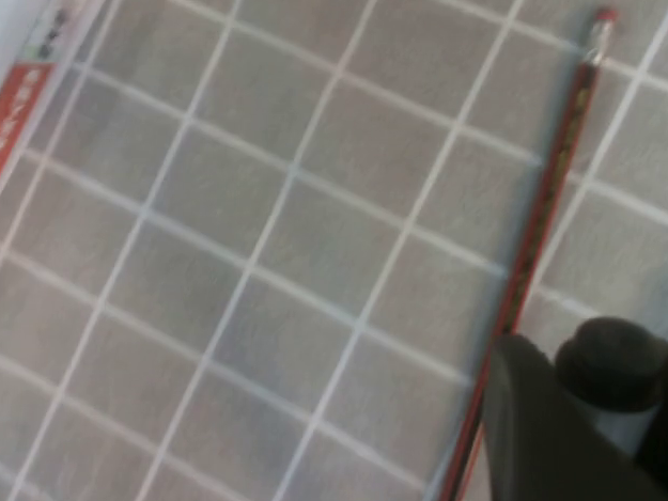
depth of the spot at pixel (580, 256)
Depth: 22.5 cm.
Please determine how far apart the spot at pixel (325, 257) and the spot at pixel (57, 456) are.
13.7 cm
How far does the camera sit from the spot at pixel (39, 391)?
Maybe 26.4 cm.
